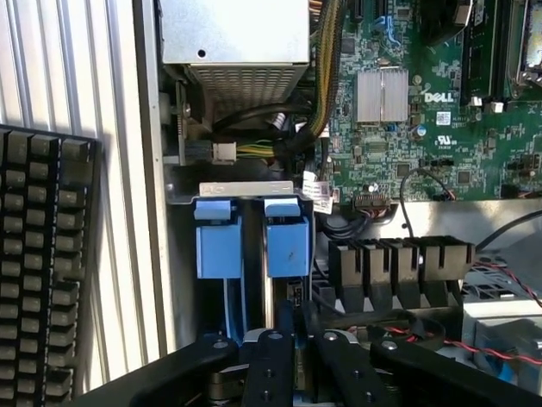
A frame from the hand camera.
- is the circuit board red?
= no, it's green
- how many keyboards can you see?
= there's one keyboard, partly in view.
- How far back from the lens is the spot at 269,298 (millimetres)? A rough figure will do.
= 176
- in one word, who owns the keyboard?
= unknown
